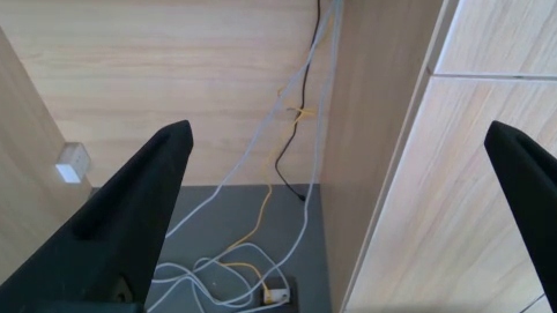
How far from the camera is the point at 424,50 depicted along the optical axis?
1.195 ft

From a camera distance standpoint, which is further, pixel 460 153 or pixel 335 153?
pixel 335 153

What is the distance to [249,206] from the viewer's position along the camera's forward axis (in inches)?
46.48

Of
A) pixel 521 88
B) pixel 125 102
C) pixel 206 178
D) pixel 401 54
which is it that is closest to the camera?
pixel 521 88

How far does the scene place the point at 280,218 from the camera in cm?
115.1

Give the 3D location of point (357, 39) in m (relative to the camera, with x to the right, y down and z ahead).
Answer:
(0.138, -0.201, 0.661)

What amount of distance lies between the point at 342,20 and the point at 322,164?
1.529 ft

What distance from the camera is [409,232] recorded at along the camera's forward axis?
58.5 centimetres

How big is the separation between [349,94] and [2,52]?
2.379ft

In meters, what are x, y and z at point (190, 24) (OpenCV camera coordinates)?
(-0.186, -0.281, 0.850)

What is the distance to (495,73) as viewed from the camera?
1.184 ft

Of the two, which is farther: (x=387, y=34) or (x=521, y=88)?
(x=387, y=34)

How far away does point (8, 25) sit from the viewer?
865 millimetres

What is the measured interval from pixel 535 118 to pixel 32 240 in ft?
3.422

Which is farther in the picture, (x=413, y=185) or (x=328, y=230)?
(x=328, y=230)

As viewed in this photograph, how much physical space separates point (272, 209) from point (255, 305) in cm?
27.4

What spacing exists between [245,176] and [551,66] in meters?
0.939

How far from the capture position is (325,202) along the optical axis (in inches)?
42.92

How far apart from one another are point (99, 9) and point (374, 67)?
601 millimetres

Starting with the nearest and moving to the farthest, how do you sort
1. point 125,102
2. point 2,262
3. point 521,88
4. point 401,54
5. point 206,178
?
point 521,88 → point 401,54 → point 2,262 → point 125,102 → point 206,178

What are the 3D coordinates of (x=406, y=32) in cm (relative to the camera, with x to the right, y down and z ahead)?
(14.2, -13.6, 41.7)

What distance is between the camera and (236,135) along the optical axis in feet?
3.564

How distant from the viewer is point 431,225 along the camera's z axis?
0.571 metres
